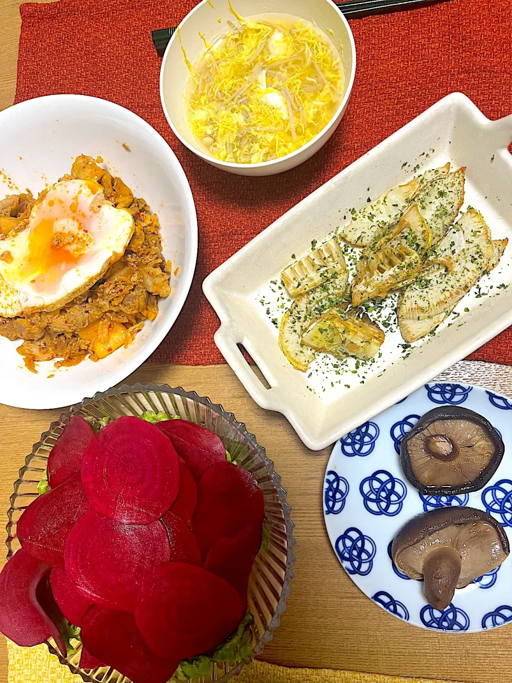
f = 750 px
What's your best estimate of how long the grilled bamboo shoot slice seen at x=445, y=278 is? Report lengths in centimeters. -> Estimated 9.5 cm.
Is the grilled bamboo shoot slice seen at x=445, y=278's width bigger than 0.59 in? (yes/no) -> yes
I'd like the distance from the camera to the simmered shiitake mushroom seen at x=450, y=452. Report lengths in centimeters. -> The camera is 48.9 cm from the simmered shiitake mushroom seen at x=450, y=452.
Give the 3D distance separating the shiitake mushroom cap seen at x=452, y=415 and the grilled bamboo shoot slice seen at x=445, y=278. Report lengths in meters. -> 0.091 m or so.
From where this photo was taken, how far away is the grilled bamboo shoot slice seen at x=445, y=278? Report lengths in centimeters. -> Around 50.3 cm.
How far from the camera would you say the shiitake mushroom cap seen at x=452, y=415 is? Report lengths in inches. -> Estimated at 19.2 in.
